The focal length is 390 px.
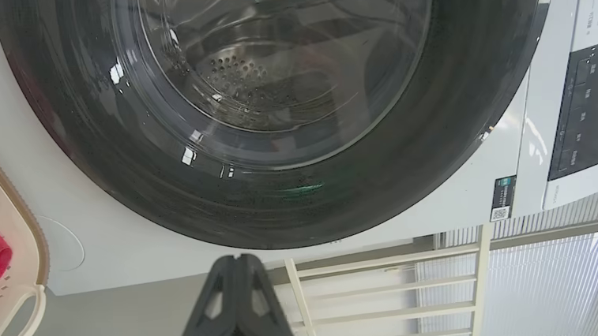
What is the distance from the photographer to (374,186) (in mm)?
446

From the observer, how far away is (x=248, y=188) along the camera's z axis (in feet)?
1.498

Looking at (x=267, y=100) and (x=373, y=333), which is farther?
(x=373, y=333)

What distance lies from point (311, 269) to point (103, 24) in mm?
1430

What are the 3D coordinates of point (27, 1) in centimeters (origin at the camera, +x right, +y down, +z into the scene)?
(-25.2, -15.8, 34.6)

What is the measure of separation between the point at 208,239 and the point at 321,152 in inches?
6.59

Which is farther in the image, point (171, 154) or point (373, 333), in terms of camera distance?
point (373, 333)

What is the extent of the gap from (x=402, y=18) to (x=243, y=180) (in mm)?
230

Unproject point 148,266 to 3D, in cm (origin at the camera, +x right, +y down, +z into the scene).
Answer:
(-19.9, 13.1, 47.8)

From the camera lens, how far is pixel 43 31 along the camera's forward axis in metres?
0.357

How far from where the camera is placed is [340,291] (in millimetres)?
1716

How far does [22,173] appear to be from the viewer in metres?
0.430

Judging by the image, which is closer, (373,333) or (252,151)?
(252,151)

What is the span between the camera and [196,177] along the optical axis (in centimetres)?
44.3

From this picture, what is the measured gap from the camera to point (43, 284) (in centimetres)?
41.6

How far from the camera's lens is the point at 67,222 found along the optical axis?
1.491ft

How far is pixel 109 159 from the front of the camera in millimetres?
407

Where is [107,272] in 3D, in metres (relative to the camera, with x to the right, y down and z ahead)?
(-0.263, 0.142, 0.485)

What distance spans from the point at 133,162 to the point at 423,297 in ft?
5.353

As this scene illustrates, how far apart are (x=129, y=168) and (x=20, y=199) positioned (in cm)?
13.1

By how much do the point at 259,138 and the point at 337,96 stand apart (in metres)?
0.097
